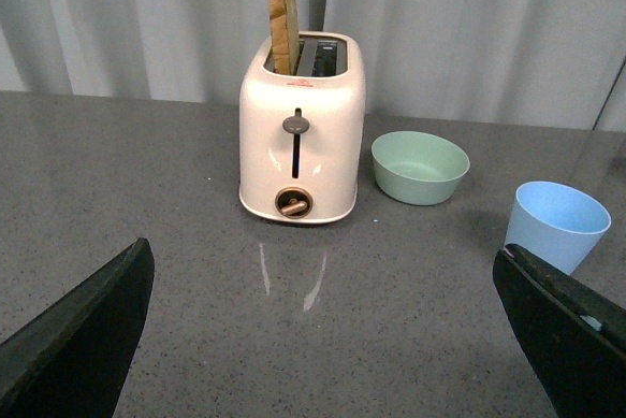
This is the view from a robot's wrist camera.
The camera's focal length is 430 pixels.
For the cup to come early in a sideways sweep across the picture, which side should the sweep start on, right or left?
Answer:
right
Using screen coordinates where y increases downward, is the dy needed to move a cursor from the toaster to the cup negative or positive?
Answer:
positive
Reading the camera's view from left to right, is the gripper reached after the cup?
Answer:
no
